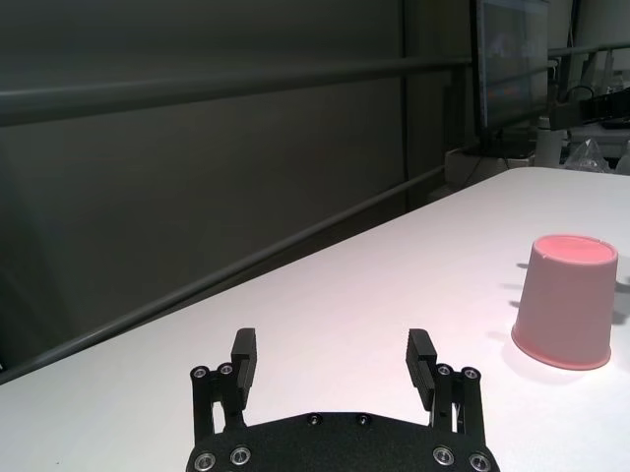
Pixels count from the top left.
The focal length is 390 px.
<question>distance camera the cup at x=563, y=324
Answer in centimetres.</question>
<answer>26.6</answer>
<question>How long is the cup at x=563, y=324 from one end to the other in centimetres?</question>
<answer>9.9</answer>
